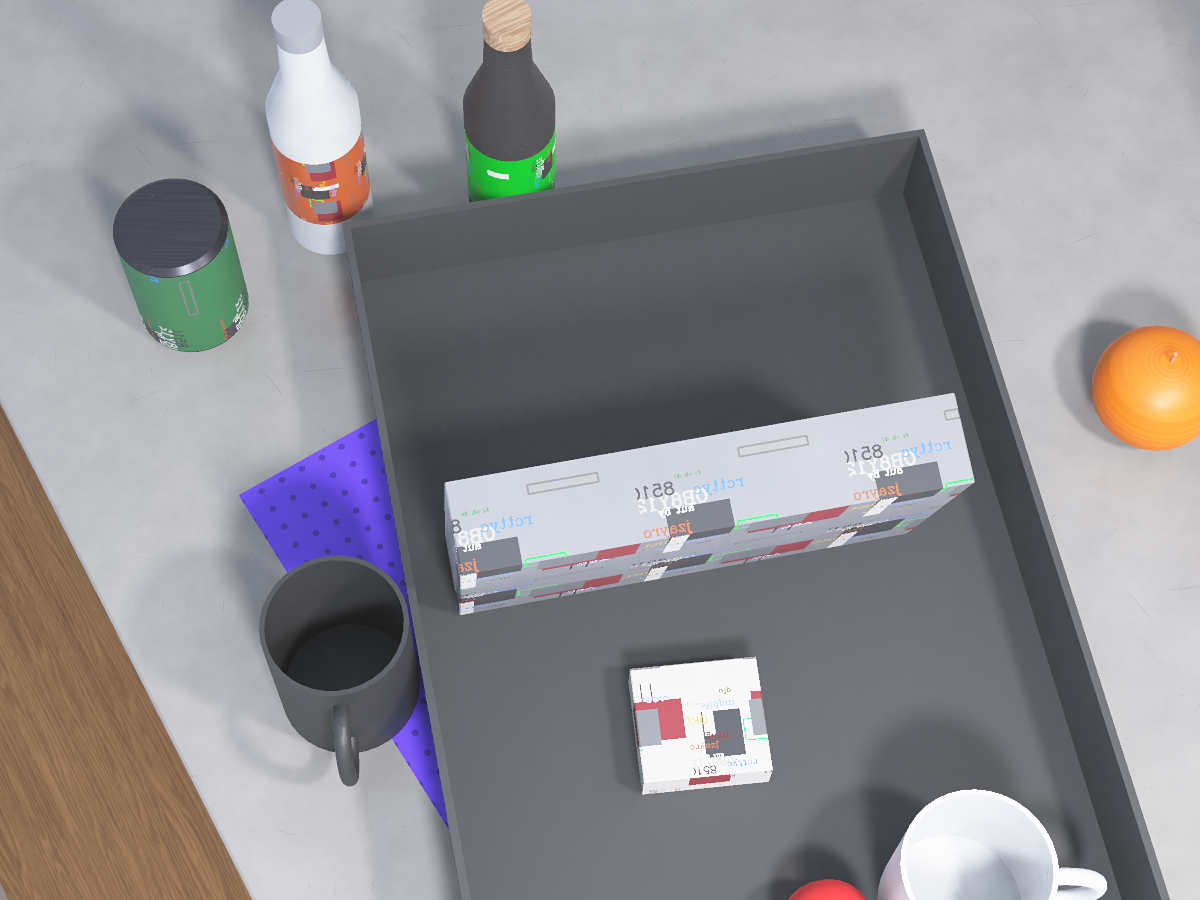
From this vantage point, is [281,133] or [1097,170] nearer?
[281,133]

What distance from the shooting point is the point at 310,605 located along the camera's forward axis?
1304mm

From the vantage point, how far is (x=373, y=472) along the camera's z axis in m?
1.402

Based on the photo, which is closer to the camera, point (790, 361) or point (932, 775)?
point (932, 775)

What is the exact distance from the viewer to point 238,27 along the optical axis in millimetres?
1553

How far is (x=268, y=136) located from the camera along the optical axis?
59.59 inches

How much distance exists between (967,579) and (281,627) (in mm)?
444

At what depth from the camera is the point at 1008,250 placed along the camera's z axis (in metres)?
1.487

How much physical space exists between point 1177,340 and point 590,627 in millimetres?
425

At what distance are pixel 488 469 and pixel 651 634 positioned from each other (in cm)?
15.8

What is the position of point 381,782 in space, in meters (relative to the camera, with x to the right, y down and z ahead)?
(-0.136, 0.207, 1.313)

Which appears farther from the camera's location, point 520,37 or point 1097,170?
point 1097,170

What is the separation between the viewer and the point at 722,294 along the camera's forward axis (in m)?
1.463

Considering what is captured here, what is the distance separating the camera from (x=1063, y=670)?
4.346 feet

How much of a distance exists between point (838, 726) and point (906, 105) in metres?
0.478

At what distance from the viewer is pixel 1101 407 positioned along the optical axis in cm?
139.1

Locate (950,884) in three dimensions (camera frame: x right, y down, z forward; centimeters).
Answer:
(21.4, 26.5, 128.7)

